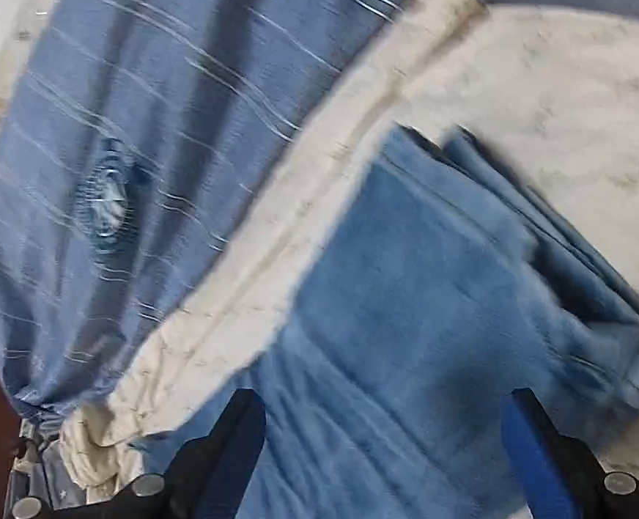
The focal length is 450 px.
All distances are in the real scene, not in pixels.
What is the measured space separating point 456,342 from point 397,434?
44 millimetres

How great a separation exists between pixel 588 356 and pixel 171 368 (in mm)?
506

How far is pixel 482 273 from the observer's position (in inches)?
6.41

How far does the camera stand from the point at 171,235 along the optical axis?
0.53 m

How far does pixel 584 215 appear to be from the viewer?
148 millimetres

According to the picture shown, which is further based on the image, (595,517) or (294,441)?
(294,441)

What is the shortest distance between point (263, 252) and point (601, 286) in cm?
31.9

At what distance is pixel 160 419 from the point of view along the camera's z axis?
0.51 m

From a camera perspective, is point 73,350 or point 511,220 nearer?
point 511,220

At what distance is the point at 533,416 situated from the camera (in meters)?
0.09

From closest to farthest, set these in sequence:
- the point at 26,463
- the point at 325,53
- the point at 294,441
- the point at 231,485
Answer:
the point at 231,485 < the point at 294,441 < the point at 325,53 < the point at 26,463

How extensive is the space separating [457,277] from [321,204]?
0.616 feet

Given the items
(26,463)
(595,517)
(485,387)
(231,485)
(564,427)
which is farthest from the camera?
(26,463)

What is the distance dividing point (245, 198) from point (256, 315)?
0.17 metres

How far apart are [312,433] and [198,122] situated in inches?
14.80

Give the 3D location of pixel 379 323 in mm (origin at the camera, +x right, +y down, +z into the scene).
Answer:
(27, 29, 198)

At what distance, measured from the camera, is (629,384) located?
108mm

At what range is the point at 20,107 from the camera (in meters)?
0.53

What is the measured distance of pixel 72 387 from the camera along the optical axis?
0.66 metres

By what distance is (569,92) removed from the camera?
180 millimetres

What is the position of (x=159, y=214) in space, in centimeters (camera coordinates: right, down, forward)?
(-19.4, -5.4, 51.9)

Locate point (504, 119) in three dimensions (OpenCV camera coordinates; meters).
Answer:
(0.093, -0.073, 0.210)

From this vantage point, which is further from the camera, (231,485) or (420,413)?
(420,413)
